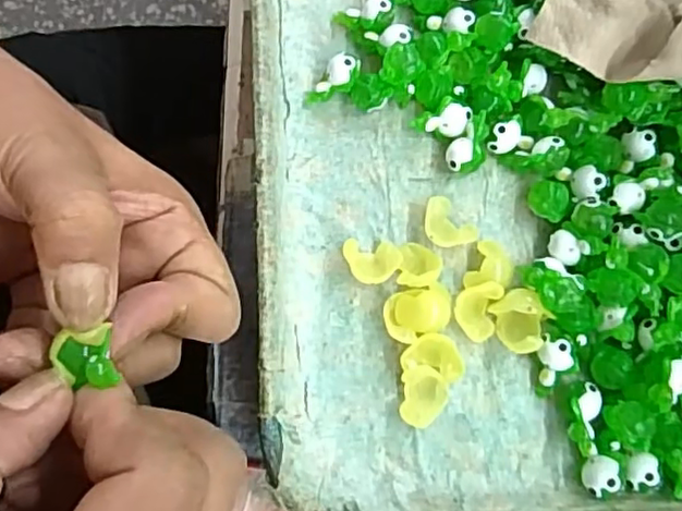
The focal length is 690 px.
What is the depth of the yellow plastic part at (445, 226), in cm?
28.0
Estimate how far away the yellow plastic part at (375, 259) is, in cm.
27.6
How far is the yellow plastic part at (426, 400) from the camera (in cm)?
26.6
